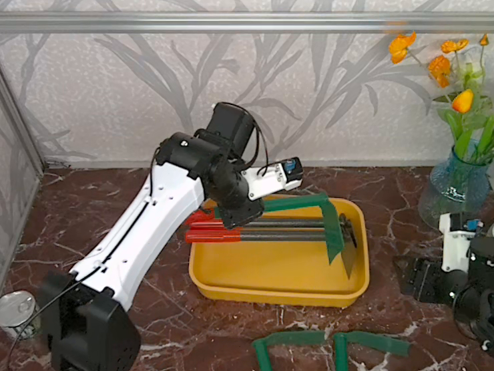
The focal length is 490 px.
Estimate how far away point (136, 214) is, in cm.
56.0
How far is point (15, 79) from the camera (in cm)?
107.6
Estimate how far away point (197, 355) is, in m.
0.924
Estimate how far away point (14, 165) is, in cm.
118.1
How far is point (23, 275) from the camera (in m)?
1.034
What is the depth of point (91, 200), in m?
1.167
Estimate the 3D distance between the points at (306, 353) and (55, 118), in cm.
78.4
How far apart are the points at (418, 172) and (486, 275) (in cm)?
63.2
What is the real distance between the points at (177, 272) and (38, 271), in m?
0.296
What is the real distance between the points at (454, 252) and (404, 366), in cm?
27.8
